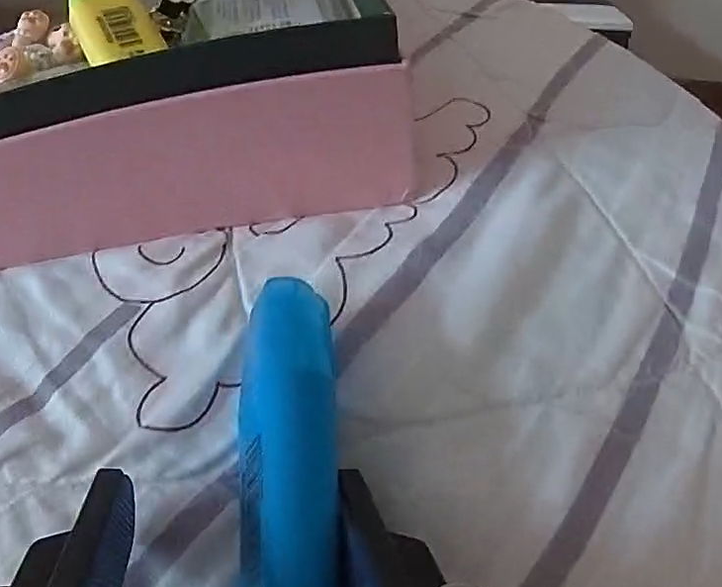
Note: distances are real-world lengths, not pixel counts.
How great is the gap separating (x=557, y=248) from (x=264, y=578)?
4.58 inches

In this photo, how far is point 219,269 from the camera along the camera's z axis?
0.165m

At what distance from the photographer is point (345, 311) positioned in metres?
0.152

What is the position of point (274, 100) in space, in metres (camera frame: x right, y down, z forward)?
(-0.021, -0.050, 0.152)

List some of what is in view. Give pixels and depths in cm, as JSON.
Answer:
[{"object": "filled pink box", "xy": [78, 172], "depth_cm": 15.5}, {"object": "blue plastic highlighter", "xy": [285, 520], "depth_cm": 9.5}]

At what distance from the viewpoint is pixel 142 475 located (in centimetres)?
12.4

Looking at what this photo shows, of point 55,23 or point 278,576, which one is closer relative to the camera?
point 278,576

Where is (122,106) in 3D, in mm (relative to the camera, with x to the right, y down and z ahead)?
(-60, -50, 145)

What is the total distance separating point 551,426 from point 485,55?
16.9cm

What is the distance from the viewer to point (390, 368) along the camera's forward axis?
14.0 cm

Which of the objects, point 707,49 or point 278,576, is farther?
point 707,49

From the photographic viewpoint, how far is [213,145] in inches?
6.20

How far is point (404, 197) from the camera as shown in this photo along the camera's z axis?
180mm

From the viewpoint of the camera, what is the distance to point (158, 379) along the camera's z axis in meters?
0.141

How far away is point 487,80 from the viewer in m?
0.226

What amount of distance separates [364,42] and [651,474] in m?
0.121

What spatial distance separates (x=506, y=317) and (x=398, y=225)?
43 mm

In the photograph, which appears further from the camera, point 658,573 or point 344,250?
point 344,250
